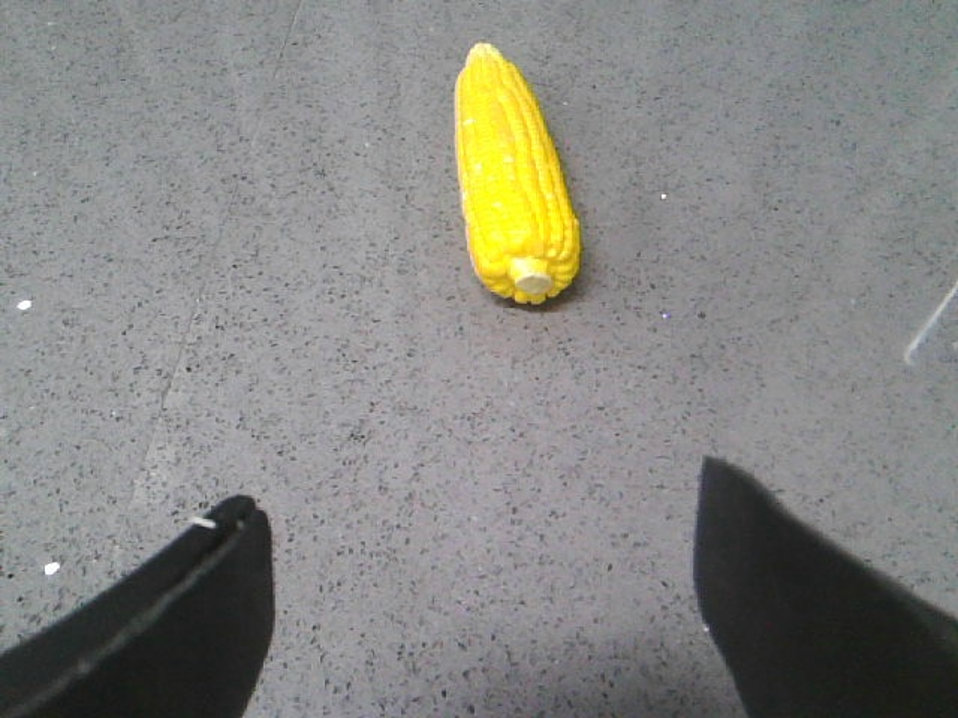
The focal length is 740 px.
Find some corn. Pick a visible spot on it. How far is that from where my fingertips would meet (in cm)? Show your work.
Where the fingertips would meet: at (493, 543), depth ~ 11.7 cm
Corn: at (517, 208), depth ~ 31.8 cm
Ahead = object depth - fingertip depth = 31.8 - 11.7 = 20.1 cm
Right of the fingertips ~ 1.5 cm
Down from the fingertips ~ -8.9 cm
Straight-line distance = sqrt(ahead**2 + right**2 + down**2) = sqrt(20.1**2 + 1.5**2 + (-8.9)**2) = 22.0 cm
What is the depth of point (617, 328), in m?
0.340
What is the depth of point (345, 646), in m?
0.258
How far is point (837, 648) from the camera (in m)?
0.077
